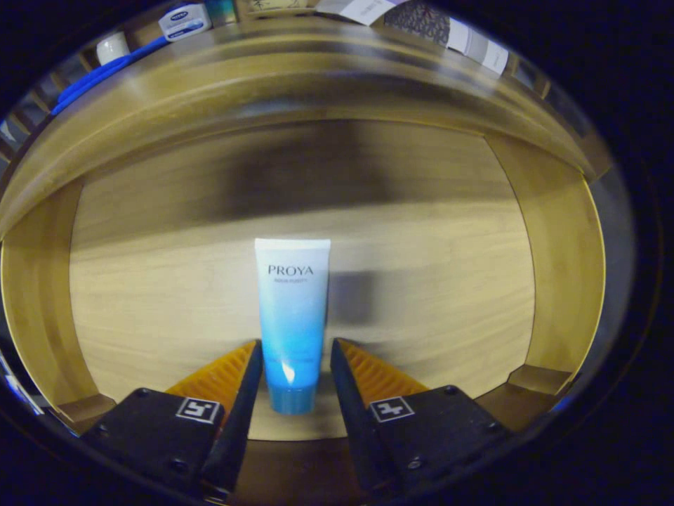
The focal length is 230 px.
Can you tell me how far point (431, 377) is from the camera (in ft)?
0.485

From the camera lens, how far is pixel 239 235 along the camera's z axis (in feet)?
0.457

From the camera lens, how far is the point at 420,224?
159 mm

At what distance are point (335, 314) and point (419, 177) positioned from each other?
134 mm

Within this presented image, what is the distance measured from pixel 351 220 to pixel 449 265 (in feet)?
0.275

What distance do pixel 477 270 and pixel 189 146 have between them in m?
0.266

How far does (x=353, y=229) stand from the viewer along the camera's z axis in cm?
15.1

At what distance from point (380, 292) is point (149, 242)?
0.580 ft

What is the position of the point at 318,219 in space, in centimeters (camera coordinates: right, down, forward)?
(-1.2, -2.5, 14.7)

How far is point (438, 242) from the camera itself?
0.158 meters

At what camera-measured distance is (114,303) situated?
11.4 cm

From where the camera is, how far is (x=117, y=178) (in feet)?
0.413

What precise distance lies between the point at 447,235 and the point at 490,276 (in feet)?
0.197

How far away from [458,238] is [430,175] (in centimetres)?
6.1

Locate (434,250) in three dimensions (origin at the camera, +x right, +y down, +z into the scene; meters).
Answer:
(0.073, -0.002, 0.157)

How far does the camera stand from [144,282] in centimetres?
12.4

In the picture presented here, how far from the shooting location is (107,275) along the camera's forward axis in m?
0.117

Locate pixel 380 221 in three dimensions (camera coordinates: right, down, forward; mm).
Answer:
(31, -25, 155)
